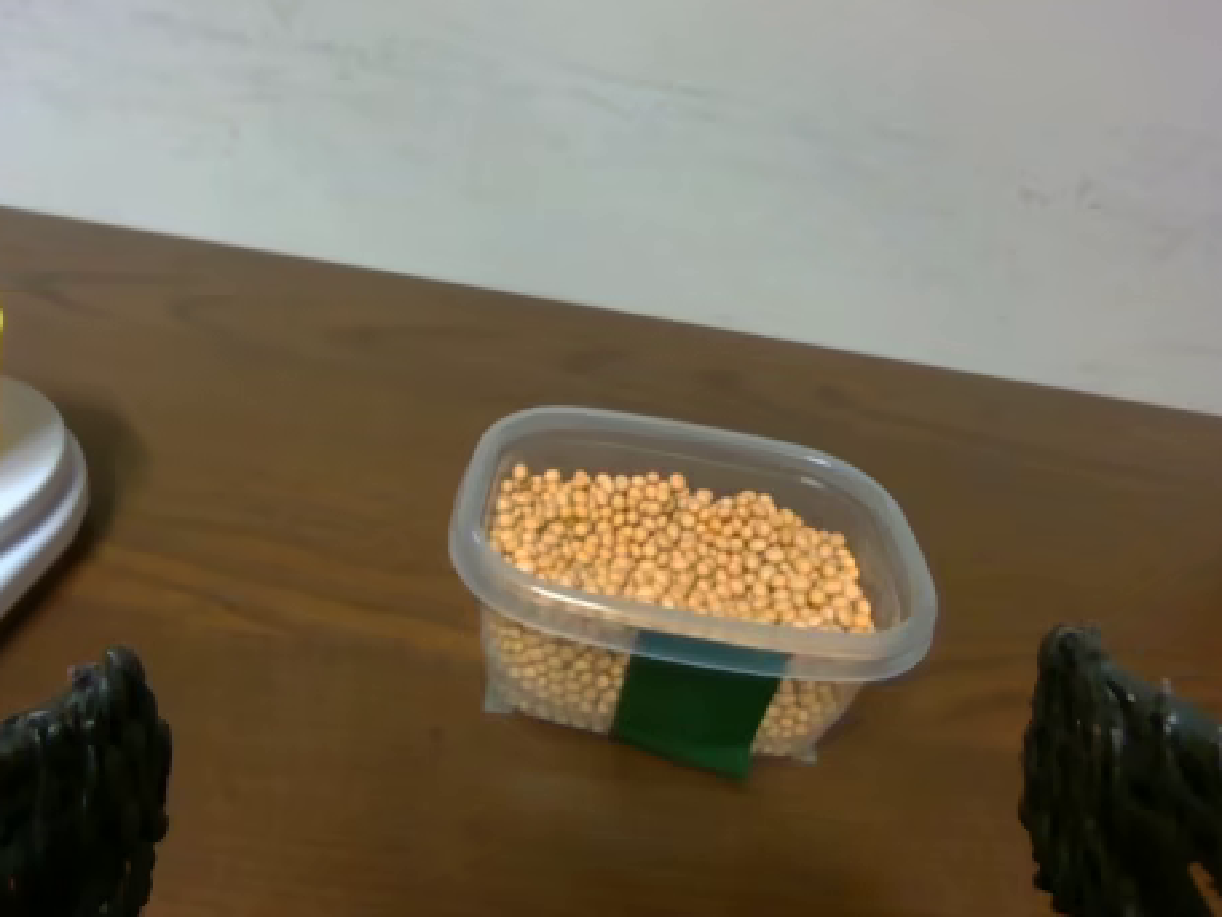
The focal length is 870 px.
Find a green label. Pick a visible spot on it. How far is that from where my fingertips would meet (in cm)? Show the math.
Where the fingertips would meet: pixel (576, 749), depth ≈ 9.5 cm
Green label: pixel (690, 706), depth ≈ 27.8 cm
Forward = object depth - fingertip depth = 27.8 - 9.5 = 18.3 cm
Right of the fingertips ≈ 3.6 cm
Down from the fingertips ≈ 5.4 cm
Straight-line distance = √(forward² + right² + down²) = √(18.3² + 3.6² + 5.4²) = 19.4 cm
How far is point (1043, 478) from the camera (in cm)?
50.2
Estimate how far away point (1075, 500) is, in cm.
48.5
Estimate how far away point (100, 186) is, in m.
0.586
